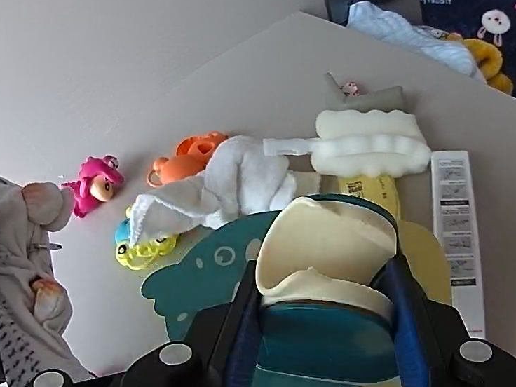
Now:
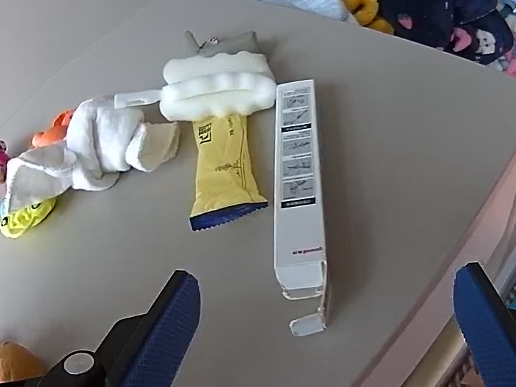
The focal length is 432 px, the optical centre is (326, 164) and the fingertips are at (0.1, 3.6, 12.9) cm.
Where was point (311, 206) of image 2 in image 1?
[473, 287]
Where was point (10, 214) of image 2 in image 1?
[130, 244]
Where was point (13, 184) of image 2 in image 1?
[143, 220]
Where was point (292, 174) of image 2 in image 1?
[453, 252]
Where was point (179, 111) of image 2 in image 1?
[331, 166]
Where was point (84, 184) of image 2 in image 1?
[216, 224]
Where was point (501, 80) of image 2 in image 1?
out of view
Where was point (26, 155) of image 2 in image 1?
[161, 191]
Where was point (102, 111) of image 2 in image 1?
[249, 156]
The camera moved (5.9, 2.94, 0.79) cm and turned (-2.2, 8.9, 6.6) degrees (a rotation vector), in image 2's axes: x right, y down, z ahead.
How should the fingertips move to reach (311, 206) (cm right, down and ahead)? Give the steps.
Match in image 1: (473, 287)
Lens distortion: too large to triangulate
Estimated depth ≈ 22.4 cm
Right of the camera = (x - centre x) * depth / focal length = (311 - 326) * 22.4 / 432 = -0.8 cm
Down from the camera = (y - centre y) * depth / focal length = (206 - 164) * 22.4 / 432 = 2.2 cm
Offset = (right, down, depth) - fingertips = (-0.8, 2.2, 22.4) - (0.1, 3.6, 12.9) = (-0.9, -1.4, 9.5) cm
Is that point where the fingertips would close? no
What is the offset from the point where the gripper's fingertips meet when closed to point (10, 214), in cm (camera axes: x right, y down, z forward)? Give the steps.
Match in image 1: (130, 244)
Lens distortion: too large to triangulate
Estimated depth ≈ 24.5 cm
Right of the camera ≈ -22.5 cm
Down from the camera ≈ 3.5 cm
Offset = (right, down, depth) - fingertips = (-22.5, 3.5, 24.5) - (0.1, 3.6, 12.9) = (-22.6, -0.1, 11.6) cm
Is that point where the fingertips would close? no
